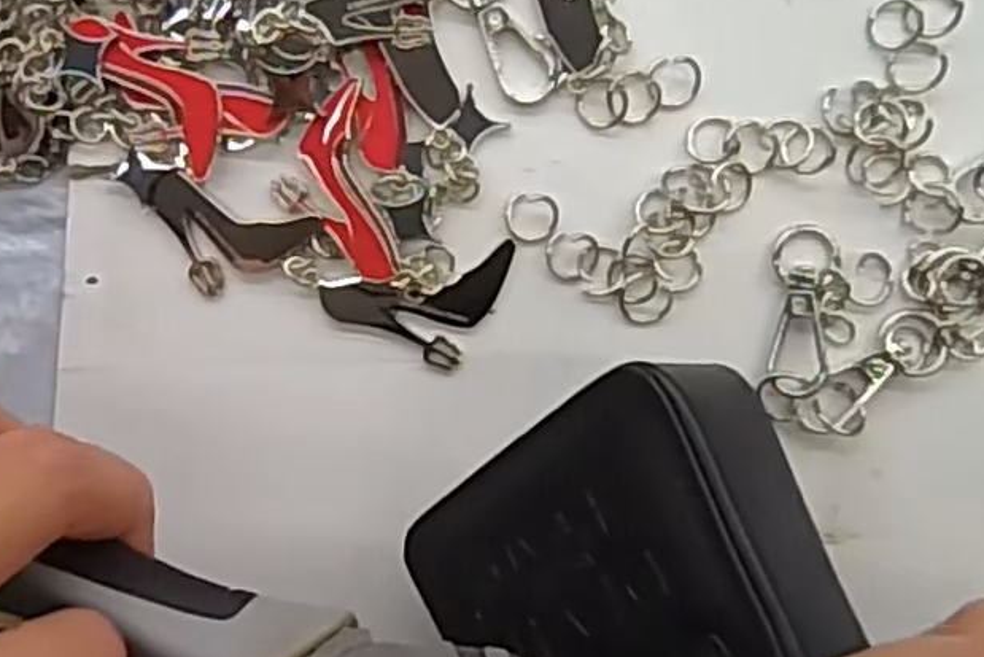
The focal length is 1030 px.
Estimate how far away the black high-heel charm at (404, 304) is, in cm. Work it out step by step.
Endpoints: (319, 301), (514, 255)
Actual size ≈ 4.8 cm
Apparent size = √((514 − 319)² + (301 − 255)²) = 200 px
Depth = focal length × actual size / apparent size = 1030 × 4.8 / 200 = 24.7 cm
